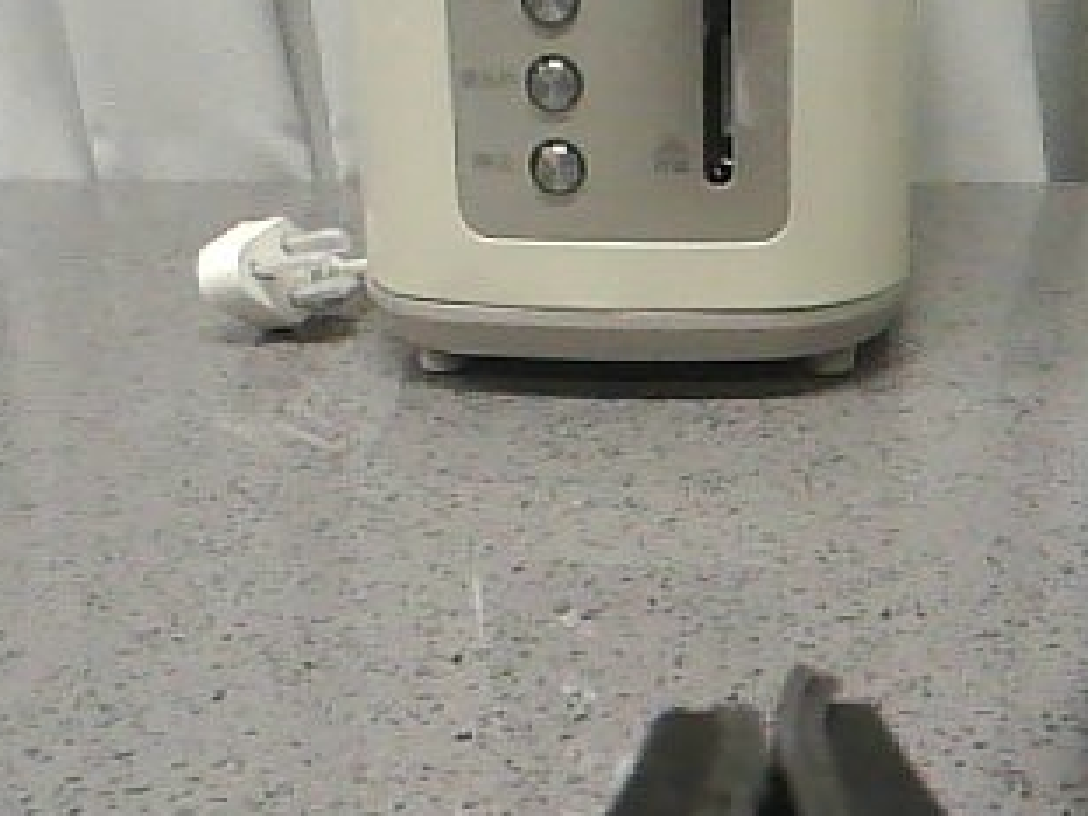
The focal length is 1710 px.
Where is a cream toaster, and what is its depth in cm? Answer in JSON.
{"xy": [627, 12], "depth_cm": 41.3}
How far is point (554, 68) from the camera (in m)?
0.418
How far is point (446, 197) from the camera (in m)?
0.435
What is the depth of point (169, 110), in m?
0.683
